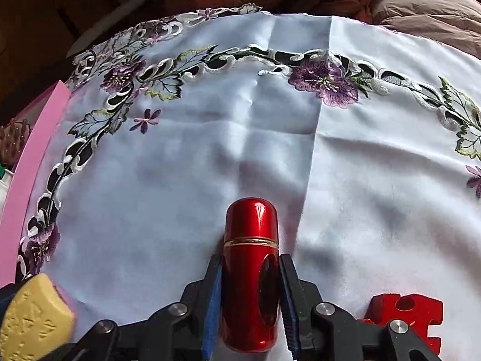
(1) If the shiny red cylinder at (250, 273) is dragged toward the red block at (418, 311), which side of the shiny red cylinder at (250, 273) leads, left or right?
(a) left
(b) right
Solution: (b)
(2) Would a leftward swipe starting at the red block at (418, 311), as seen by the camera, head toward the shiny red cylinder at (250, 273)?
(a) yes
(b) no
Solution: (a)
